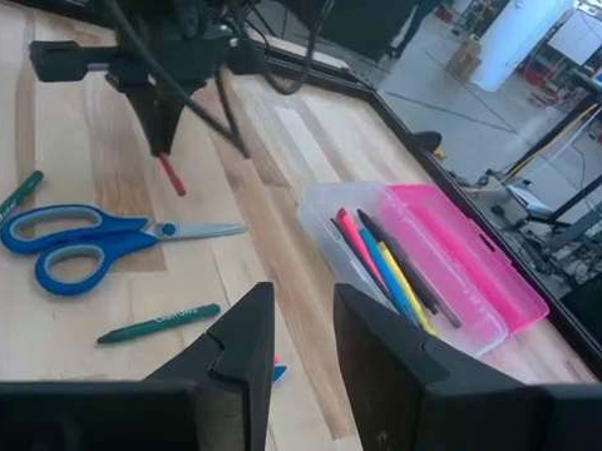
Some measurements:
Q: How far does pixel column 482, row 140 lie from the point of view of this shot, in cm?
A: I'd estimate 410 centimetres.
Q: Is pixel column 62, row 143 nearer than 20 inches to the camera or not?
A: yep
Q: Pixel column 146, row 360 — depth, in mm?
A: The camera is 251 millimetres from pixel column 146, row 360.
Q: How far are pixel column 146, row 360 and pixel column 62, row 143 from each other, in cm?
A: About 22 centimetres, straight-line.
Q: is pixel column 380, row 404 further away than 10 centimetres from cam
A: nope
